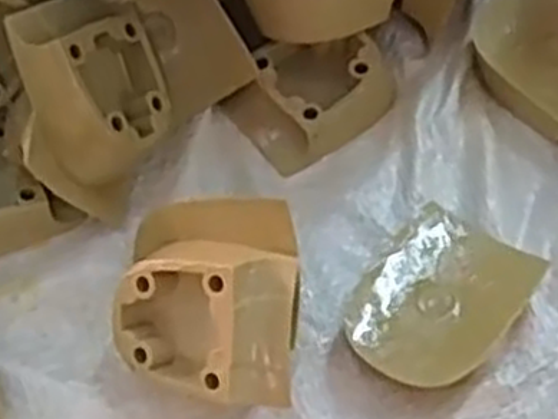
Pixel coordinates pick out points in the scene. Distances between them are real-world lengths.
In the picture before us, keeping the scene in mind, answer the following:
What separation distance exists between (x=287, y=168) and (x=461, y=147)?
2.26 inches

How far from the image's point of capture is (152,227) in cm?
29.1

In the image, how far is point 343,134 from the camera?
0.33 meters

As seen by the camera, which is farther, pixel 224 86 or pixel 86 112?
pixel 224 86

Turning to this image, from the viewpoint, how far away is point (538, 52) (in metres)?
0.34

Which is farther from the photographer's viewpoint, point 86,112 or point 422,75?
point 422,75

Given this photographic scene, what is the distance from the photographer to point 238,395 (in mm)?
260

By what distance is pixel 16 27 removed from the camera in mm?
285

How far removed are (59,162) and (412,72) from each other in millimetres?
128

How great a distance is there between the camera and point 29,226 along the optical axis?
307 mm

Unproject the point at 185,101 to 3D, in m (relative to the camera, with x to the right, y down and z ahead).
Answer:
(-0.030, -0.035, 0.328)

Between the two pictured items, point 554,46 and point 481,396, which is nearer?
point 481,396

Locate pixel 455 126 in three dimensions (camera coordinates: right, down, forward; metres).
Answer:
(0.058, -0.027, 0.335)

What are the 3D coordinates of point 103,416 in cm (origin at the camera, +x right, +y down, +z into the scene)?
(-5.0, 5.9, 28.4)

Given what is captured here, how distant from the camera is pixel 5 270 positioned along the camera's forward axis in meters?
0.30

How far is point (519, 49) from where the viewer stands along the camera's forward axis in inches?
13.15

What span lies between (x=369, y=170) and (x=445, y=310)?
0.201 feet

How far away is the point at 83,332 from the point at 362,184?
0.10 meters

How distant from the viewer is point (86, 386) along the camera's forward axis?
0.29 m

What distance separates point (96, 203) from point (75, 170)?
0.01 metres

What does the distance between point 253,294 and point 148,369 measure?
0.124 feet
